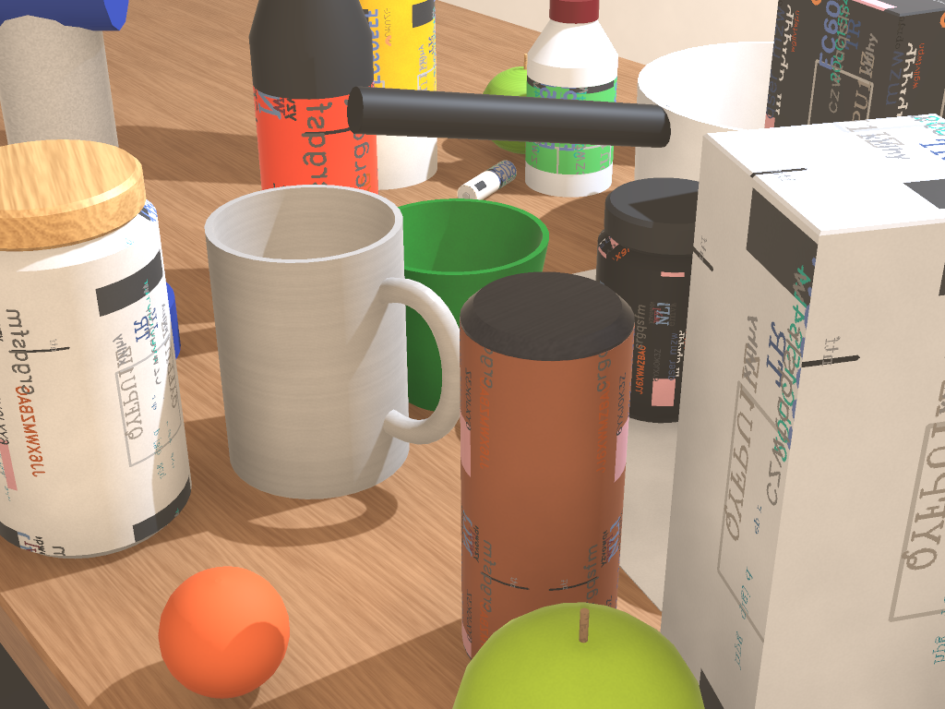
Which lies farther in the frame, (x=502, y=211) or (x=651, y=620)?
(x=502, y=211)

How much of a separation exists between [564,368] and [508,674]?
0.087 metres

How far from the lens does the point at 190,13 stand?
1215 millimetres

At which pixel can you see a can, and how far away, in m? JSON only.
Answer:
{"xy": [541, 446], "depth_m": 0.392}

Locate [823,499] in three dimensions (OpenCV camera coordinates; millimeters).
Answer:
(91, 38, 340)

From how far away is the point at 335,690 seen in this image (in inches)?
17.47

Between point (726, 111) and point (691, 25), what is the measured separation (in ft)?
1.560

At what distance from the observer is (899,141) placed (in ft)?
1.161

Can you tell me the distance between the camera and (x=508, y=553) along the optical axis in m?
0.414

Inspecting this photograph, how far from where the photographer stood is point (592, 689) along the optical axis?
1.153 ft

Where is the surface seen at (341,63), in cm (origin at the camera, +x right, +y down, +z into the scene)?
(-6.2, -13.8, 62.7)

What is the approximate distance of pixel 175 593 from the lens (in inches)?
16.94

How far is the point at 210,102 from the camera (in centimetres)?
99.0

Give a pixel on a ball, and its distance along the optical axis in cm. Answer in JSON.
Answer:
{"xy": [223, 631], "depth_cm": 41.7}

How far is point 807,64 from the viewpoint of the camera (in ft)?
1.752

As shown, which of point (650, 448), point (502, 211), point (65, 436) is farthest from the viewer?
point (502, 211)

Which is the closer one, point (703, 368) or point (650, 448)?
point (703, 368)

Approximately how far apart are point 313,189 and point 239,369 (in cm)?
8.6

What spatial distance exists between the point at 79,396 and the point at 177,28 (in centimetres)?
77.6
